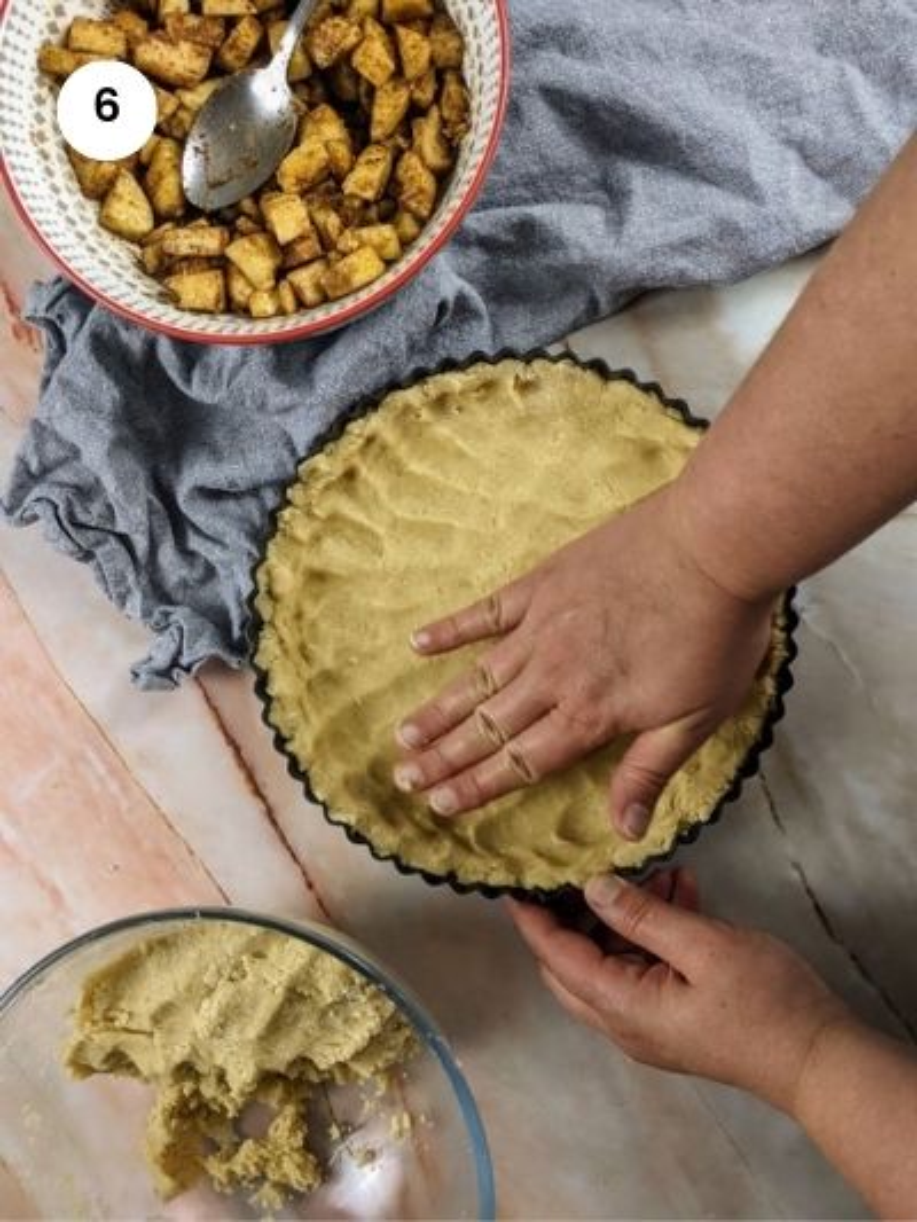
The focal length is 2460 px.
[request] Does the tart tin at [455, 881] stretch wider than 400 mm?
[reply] no
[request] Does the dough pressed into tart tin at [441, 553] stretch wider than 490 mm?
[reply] no
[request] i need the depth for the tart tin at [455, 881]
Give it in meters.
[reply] The camera is 1.087 m from the tart tin at [455, 881].
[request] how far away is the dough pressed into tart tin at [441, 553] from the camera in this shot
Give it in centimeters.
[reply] It's about 111.3 cm away.
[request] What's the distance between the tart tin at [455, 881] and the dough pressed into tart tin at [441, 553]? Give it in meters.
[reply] roughly 0.148 m
